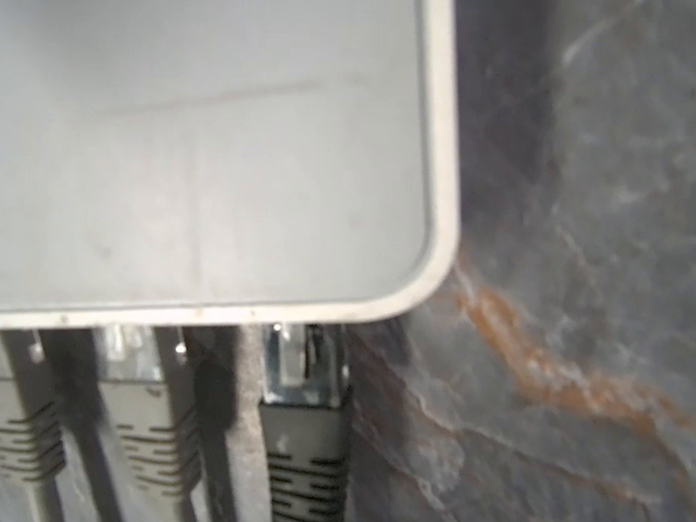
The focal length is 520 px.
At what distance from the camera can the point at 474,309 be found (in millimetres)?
83

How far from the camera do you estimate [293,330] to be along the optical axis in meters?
0.073

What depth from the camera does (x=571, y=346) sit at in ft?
0.269

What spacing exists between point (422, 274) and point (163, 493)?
0.061 m

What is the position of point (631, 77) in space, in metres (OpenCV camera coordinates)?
(0.036, -0.022, 0.073)

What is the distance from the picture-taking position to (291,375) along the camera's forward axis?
0.076 m

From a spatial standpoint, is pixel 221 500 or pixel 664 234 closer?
pixel 664 234

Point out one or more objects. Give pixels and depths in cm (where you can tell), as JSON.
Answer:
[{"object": "switch", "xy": [113, 90], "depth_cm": 6.3}, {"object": "plug", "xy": [303, 369]}]

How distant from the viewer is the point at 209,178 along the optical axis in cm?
6.4

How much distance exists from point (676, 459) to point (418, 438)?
0.127 feet

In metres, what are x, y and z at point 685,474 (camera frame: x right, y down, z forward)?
(0.052, 0.031, 0.084)

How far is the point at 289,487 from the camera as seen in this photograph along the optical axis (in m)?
0.080

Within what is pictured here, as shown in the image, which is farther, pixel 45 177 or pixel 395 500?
pixel 395 500

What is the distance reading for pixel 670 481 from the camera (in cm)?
8.4

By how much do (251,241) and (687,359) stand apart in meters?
0.065

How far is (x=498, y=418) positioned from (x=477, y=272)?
0.024 m

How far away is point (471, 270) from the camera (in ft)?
0.269
